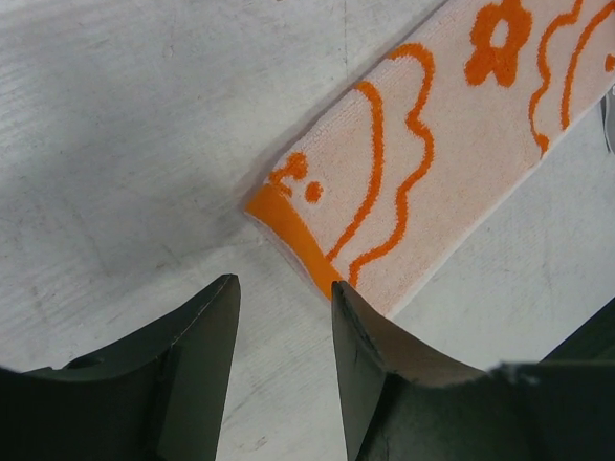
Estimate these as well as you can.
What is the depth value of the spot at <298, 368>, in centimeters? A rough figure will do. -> Its depth is about 23 cm.
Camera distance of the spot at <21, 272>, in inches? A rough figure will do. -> Roughly 6 in from the viewpoint.
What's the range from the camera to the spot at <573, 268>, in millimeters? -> Roughly 348 mm from the viewpoint.
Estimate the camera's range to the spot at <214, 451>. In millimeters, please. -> The camera is 115 mm from the spot at <214, 451>.
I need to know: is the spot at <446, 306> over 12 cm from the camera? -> yes
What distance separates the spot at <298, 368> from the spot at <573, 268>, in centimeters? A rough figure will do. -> Roughly 26 cm.
